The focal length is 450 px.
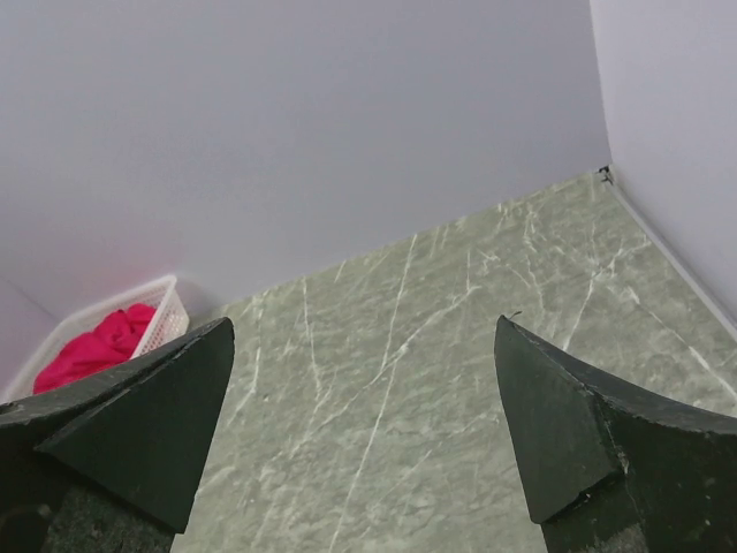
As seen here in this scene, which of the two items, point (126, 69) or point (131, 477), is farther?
point (126, 69)

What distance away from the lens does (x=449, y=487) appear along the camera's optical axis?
1.589ft

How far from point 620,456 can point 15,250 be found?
114.0 centimetres

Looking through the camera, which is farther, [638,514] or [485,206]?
[485,206]

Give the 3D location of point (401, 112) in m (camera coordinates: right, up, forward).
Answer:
(0.038, 0.261, 0.727)

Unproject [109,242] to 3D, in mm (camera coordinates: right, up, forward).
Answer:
(-532, 63, 889)

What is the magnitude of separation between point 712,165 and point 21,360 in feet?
3.966

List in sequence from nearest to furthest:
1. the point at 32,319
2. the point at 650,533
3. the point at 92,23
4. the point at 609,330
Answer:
the point at 650,533, the point at 609,330, the point at 92,23, the point at 32,319

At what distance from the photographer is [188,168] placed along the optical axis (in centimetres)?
79.0

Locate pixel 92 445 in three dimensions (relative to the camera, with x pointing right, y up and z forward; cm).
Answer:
(-4.9, -2.9, 7.7)

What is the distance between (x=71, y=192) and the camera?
2.699 feet

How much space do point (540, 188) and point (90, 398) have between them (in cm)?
81.5

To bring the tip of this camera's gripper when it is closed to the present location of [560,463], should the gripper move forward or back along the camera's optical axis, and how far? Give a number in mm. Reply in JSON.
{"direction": "back", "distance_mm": 55}

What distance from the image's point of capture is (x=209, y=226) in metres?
0.862

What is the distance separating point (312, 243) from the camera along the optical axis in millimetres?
883

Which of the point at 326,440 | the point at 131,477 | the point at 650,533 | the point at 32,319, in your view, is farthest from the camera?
the point at 32,319

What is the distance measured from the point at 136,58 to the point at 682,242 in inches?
32.43

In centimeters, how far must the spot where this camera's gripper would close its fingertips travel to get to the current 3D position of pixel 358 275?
69.0

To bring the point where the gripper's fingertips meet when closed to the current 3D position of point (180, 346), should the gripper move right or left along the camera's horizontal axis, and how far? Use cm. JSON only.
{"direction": "left", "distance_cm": 4.6}

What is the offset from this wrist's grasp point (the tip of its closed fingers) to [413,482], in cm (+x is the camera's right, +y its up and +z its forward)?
(4.6, -21.5, 35.6)

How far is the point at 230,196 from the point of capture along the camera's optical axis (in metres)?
0.823

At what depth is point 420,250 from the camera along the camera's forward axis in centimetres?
81.5

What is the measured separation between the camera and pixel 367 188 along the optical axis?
0.809 meters

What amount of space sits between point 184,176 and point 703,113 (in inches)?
29.79

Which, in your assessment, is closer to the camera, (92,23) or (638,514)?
(638,514)

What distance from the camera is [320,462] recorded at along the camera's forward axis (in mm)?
577

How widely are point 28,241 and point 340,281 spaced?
0.633 metres
